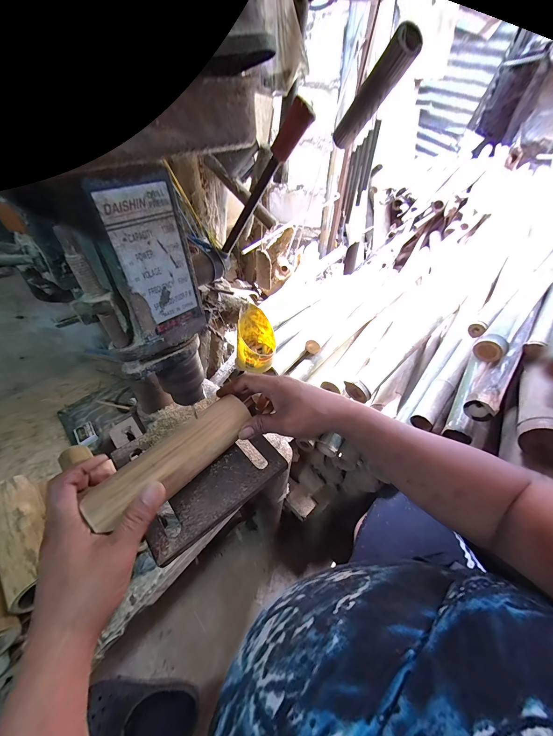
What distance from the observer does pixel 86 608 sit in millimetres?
202

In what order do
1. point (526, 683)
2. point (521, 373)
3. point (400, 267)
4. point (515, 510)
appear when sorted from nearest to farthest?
point (526, 683) → point (515, 510) → point (521, 373) → point (400, 267)

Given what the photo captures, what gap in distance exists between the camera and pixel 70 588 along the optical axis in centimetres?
20.6

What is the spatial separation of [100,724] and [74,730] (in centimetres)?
69.4

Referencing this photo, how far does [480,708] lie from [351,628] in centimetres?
11.0

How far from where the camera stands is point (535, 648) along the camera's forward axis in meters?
0.185

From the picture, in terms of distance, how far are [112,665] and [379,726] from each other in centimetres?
85.7

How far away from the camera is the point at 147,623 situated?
0.760m

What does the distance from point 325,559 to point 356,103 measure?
45.61 inches

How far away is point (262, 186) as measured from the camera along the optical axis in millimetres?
216

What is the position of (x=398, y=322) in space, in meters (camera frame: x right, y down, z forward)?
(0.469, -0.175, 1.052)

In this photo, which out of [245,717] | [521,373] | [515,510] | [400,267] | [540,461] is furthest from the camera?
[400,267]

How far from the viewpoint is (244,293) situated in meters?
1.263

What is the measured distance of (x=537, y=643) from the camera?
0.187 metres

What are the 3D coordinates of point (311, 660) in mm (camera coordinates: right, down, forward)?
(32, 269, 252)

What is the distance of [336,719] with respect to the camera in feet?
0.694

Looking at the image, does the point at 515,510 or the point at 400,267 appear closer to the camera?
the point at 515,510

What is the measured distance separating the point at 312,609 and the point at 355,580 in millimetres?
57

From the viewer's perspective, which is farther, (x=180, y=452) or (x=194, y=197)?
(x=194, y=197)

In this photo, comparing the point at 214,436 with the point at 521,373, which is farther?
the point at 521,373

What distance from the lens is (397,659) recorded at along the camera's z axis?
8.95 inches

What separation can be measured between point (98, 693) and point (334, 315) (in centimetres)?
141.5

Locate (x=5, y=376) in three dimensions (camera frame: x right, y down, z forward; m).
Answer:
(-0.725, 0.023, 0.734)
